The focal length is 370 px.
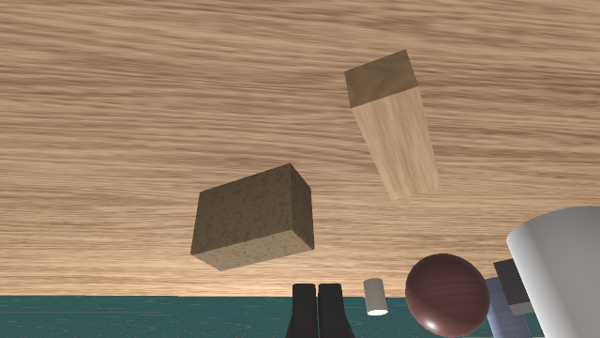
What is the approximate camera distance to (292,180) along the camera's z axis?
19.6 cm

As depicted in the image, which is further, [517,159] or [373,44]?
[517,159]

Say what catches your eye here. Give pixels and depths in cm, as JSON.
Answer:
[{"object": "block", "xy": [394, 124], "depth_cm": 14.9}, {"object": "cylinder", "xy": [503, 315], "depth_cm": 33.7}, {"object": "box", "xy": [254, 220], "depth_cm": 19.0}, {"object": "cap", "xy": [375, 297], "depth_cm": 33.7}, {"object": "ball", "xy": [447, 295], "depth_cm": 26.5}]

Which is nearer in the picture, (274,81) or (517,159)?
(274,81)

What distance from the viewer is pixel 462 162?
0.683 feet

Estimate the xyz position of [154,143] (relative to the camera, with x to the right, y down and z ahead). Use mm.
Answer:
(-74, -13, 186)

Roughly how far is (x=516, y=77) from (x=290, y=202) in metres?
0.117

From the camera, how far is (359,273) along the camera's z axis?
338mm

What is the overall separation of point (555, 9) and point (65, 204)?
27.0cm

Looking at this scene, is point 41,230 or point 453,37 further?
point 41,230

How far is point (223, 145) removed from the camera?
0.621 ft

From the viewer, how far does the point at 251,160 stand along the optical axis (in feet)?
0.654

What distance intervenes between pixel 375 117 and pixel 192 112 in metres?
0.083

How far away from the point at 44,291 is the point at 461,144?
38.2 cm

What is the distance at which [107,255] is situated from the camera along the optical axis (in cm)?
28.9

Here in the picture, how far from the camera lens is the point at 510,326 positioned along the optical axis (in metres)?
0.331

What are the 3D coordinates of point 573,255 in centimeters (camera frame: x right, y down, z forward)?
(17.7, 5.6, 23.7)

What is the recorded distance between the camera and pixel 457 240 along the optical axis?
289 mm
